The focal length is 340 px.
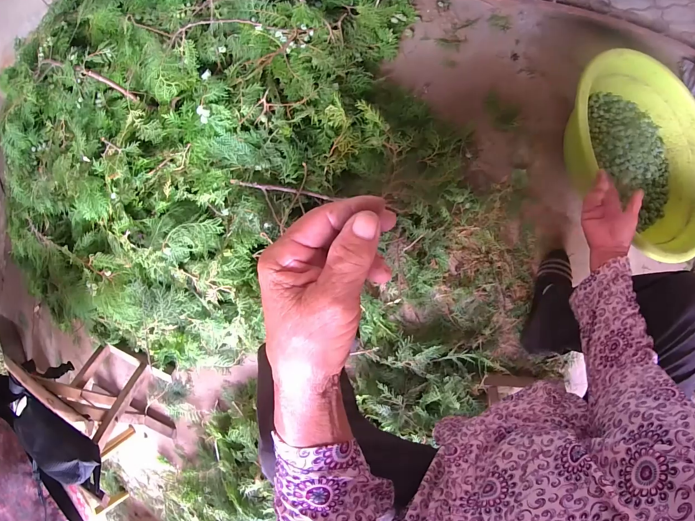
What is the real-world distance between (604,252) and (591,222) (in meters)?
0.049

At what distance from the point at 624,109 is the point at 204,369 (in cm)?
120.0

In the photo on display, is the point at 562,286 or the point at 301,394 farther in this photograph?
the point at 562,286

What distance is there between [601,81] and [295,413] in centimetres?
84.5

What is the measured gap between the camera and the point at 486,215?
653 millimetres

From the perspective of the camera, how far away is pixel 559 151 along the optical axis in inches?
24.59

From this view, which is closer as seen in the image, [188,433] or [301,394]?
[301,394]

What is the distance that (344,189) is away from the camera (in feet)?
2.128

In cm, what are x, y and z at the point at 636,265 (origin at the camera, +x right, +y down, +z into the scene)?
(70.9, 0.8, 62.0)

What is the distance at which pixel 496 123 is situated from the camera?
64.6 cm

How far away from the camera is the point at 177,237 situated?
0.557m

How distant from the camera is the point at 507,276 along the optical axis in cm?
65.4

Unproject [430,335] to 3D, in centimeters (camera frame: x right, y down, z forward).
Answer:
(16.7, 15.4, 66.9)

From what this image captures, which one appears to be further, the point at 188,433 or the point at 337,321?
the point at 188,433

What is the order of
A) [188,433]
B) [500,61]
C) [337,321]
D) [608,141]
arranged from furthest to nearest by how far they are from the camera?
1. [188,433]
2. [500,61]
3. [608,141]
4. [337,321]

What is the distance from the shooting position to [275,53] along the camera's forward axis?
21.86 inches

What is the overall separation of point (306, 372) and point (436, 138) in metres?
0.583

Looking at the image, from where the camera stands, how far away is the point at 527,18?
0.611 metres

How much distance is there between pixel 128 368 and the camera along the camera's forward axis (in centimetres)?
76.7

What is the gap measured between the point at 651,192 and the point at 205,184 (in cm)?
97.6

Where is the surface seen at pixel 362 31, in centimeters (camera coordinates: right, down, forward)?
(0.9, -49.6, 62.1)

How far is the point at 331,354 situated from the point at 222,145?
19.76 inches

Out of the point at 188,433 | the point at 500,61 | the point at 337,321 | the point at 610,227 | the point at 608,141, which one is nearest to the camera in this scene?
the point at 337,321
